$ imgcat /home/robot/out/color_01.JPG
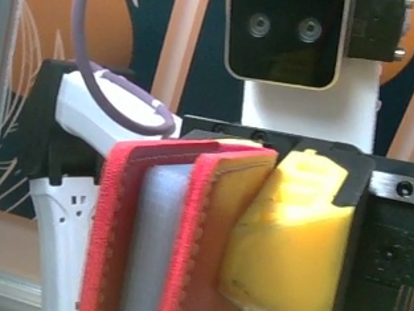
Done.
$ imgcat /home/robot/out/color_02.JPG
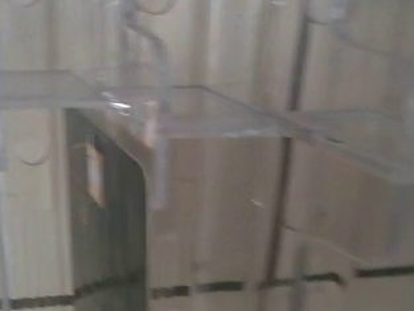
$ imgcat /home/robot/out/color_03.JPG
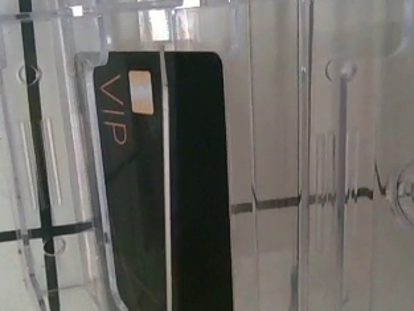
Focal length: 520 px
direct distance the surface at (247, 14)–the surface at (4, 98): 89 millimeters
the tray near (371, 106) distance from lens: 214 millimeters
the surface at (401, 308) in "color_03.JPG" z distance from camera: 246 millimeters
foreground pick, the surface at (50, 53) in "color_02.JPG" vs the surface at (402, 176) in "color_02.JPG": the surface at (50, 53) in "color_02.JPG"
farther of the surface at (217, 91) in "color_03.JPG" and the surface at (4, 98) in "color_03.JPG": the surface at (4, 98) in "color_03.JPG"
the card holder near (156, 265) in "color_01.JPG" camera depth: 94 millimeters
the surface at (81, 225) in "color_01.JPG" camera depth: 510 millimeters
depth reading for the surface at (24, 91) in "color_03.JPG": 169 millimeters
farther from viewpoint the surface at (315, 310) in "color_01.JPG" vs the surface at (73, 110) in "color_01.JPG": the surface at (73, 110) in "color_01.JPG"
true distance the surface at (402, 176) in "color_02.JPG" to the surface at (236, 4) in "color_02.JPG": 86 millimeters
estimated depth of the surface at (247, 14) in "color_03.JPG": 188 millimeters
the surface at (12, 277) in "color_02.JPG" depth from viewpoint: 154 millimeters
